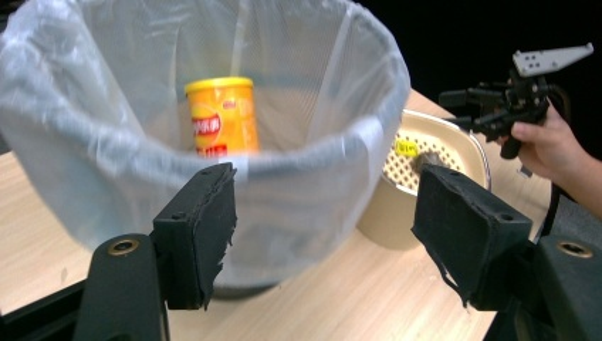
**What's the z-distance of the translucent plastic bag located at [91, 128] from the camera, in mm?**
145 millimeters

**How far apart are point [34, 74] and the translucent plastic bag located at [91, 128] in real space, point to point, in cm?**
4.6 centimeters

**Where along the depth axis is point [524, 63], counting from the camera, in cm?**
41.3 centimeters

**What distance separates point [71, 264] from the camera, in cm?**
35.5 centimeters

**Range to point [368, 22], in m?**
0.245 meters

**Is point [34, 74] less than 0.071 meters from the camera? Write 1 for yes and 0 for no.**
0

